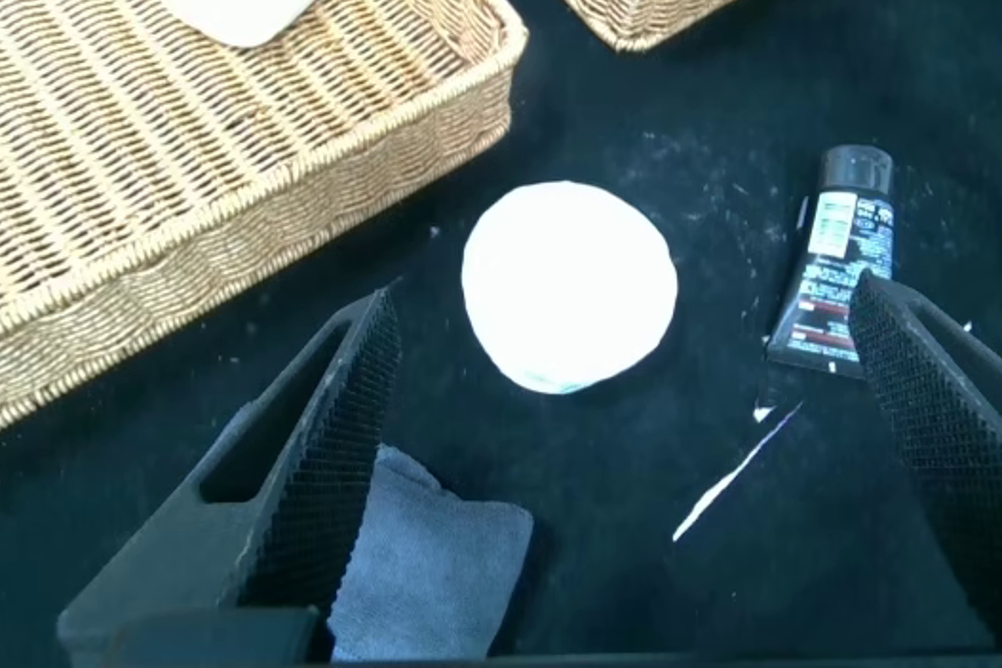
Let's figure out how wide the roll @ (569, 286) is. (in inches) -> About 4.1 in across.
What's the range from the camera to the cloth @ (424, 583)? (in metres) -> Close to 0.231 m.
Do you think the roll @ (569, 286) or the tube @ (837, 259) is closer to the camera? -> The nearer one is the roll.
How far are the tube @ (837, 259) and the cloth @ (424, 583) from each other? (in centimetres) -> I get 26.4 cm.
